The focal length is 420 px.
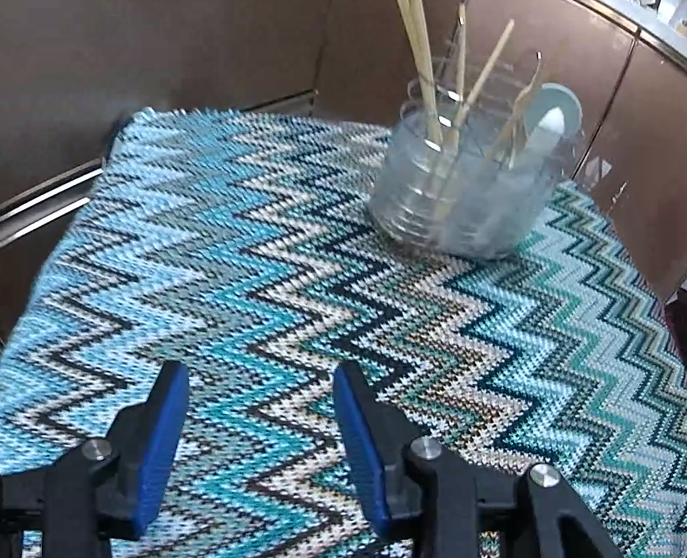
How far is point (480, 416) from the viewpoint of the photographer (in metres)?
0.242

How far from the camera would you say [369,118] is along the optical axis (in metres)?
0.837

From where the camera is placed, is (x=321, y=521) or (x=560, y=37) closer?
(x=321, y=521)

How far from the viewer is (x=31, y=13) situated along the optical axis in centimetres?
21.0

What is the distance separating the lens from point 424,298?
29.6 cm

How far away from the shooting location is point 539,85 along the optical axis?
266mm

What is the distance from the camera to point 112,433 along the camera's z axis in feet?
0.249

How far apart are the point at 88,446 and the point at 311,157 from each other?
1.146 ft

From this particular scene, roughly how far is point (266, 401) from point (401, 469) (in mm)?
150

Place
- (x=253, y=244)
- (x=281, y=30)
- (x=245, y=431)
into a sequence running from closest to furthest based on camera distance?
(x=245, y=431), (x=253, y=244), (x=281, y=30)

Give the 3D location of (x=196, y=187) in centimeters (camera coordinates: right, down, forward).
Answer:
(-12.0, -7.6, 31.9)

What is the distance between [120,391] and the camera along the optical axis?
19.4cm

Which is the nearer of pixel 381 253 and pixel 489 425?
pixel 489 425

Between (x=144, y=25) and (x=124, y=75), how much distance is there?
0.055 m

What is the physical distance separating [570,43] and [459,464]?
1083mm

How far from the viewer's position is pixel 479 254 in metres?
0.334

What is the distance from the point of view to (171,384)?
99 mm

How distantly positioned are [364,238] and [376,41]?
0.538 m

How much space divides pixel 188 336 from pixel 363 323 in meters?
0.111

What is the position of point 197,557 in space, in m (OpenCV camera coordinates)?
(-0.060, 0.131, 0.151)

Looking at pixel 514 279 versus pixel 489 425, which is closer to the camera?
pixel 489 425

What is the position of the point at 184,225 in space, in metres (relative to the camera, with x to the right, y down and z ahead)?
(-0.117, -0.039, 0.288)

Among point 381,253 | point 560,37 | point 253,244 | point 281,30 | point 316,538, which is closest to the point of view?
point 316,538
